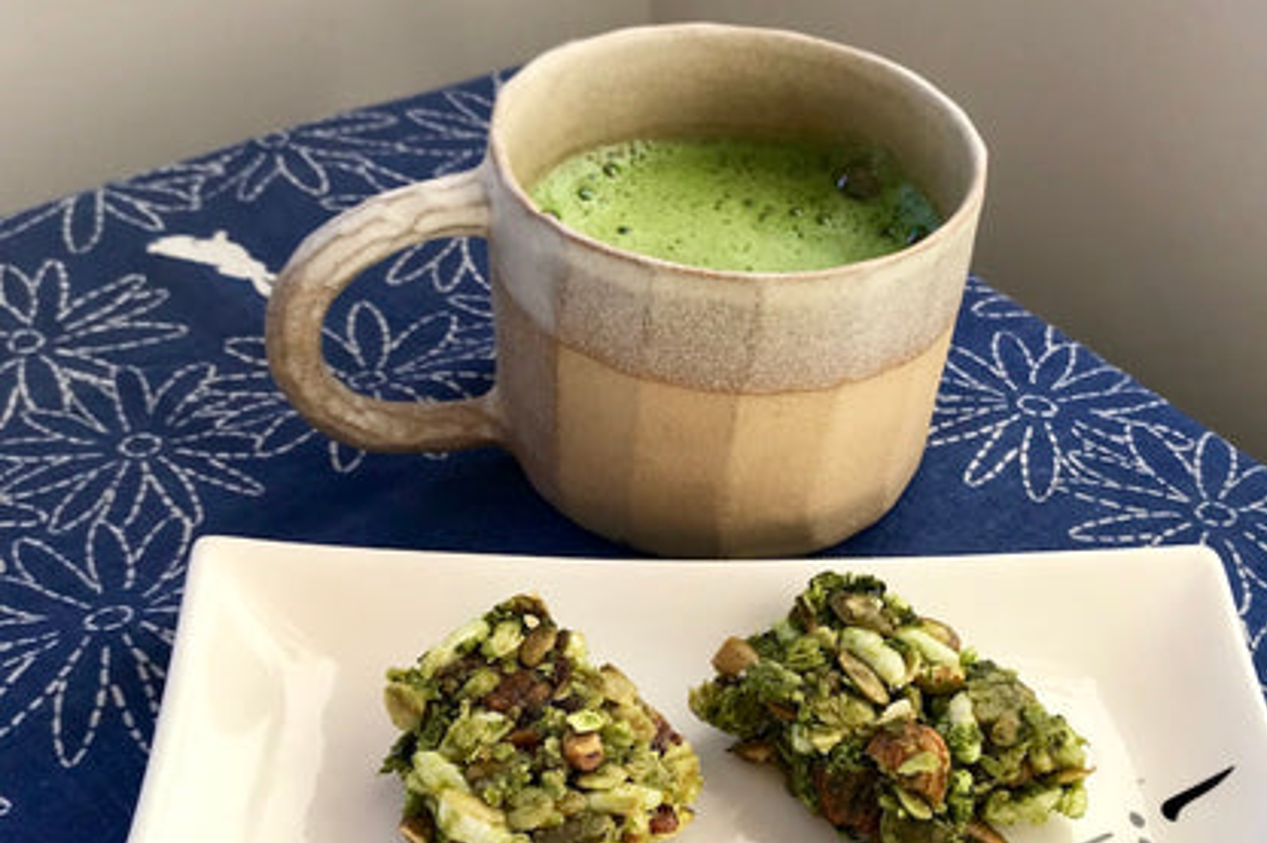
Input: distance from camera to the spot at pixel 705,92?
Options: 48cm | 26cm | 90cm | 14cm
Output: 48cm
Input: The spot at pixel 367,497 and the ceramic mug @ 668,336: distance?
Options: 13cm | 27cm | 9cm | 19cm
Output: 9cm
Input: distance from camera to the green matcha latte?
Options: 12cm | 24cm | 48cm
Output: 48cm
